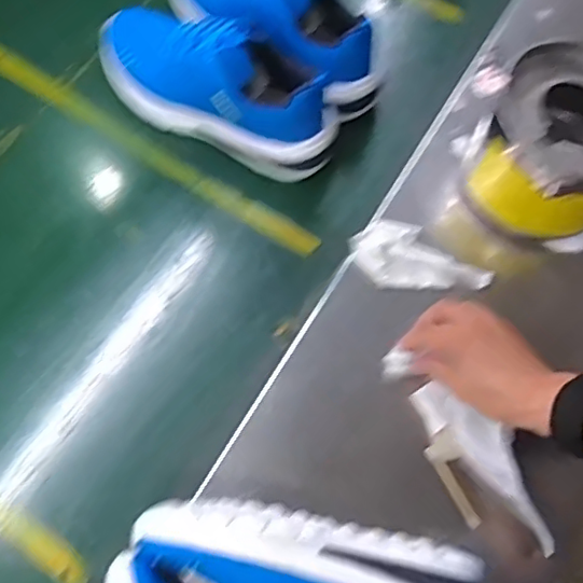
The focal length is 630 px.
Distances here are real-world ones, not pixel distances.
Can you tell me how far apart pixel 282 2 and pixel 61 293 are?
35.9 centimetres

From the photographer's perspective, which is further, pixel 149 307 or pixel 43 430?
pixel 149 307

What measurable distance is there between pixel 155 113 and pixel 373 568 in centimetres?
46.8

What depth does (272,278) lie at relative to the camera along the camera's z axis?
60.5cm

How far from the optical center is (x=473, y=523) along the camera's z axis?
1.656 feet

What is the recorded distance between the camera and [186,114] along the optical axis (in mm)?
623

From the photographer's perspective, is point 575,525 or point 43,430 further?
point 575,525

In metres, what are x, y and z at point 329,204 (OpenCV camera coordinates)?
(0.039, -0.092, 0.657)

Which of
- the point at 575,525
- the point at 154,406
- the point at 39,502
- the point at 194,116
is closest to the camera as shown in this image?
the point at 39,502

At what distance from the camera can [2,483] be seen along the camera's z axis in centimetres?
50.0

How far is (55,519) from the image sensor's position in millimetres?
498

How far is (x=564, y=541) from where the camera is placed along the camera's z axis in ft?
3.760

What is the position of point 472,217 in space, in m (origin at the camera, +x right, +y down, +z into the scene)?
(0.173, -0.072, 0.606)

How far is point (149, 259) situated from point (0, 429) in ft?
0.674

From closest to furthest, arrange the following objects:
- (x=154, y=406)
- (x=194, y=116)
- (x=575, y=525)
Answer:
1. (x=154, y=406)
2. (x=194, y=116)
3. (x=575, y=525)

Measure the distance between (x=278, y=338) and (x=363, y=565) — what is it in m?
0.220

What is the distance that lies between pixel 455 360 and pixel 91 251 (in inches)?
14.63

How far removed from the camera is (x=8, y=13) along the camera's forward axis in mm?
817

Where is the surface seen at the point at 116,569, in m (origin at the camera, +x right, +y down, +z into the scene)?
(-0.118, 0.188, 0.425)

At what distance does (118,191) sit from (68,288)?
11.5 centimetres

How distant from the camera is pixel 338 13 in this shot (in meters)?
0.631

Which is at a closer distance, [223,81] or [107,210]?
[223,81]

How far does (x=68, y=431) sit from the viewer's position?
531 millimetres
